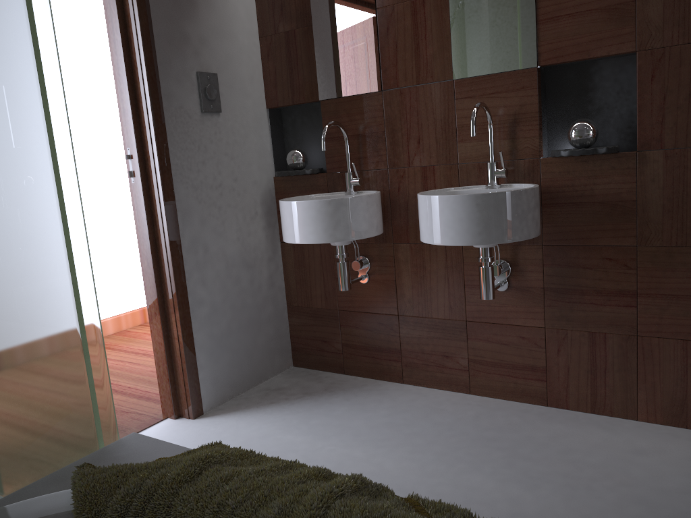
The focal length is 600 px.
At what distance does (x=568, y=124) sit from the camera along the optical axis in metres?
2.19

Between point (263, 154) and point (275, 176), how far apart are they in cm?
13

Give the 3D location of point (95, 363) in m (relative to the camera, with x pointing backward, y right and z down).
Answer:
(-1.27, -0.53, 0.22)

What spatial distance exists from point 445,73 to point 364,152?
0.48m

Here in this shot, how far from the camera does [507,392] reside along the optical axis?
240cm

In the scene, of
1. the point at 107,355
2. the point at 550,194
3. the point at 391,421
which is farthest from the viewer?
the point at 107,355

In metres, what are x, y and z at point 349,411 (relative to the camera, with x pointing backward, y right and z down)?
(-2.43, 0.02, 0.62)

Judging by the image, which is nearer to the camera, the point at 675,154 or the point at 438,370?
the point at 675,154

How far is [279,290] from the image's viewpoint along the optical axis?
2919 millimetres

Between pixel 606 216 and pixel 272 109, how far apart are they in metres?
1.57

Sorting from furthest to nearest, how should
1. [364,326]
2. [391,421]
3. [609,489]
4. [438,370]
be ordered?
[364,326]
[438,370]
[391,421]
[609,489]

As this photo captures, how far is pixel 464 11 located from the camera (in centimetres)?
220

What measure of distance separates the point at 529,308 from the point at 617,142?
68cm

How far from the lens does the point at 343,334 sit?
2804 millimetres

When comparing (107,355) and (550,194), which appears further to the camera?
(107,355)

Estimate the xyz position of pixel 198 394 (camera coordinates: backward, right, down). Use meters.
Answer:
(-2.50, -0.62, 0.57)

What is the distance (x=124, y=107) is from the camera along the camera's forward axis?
2.30 meters

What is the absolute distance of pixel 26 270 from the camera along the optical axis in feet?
3.76

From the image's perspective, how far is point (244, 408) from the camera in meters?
2.55

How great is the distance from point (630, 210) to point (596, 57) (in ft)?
1.72

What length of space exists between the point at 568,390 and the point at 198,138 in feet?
5.80

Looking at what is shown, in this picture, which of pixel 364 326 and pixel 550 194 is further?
pixel 364 326

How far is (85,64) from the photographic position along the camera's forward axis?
3.75 m
